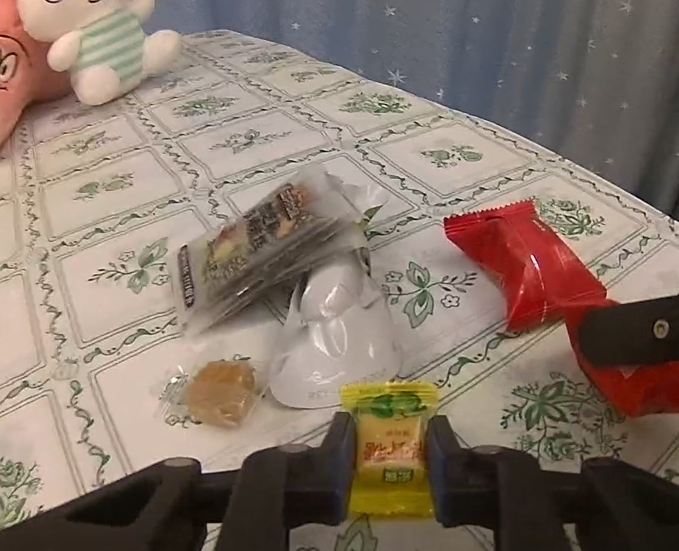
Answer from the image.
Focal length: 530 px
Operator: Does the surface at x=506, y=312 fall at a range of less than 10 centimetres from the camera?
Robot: No
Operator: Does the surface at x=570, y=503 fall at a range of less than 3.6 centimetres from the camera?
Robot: No
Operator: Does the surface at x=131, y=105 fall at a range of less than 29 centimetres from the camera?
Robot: No
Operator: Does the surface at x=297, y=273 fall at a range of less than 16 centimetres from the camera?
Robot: No
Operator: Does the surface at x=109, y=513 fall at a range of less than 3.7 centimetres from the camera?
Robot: No
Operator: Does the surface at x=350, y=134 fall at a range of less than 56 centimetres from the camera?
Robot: Yes
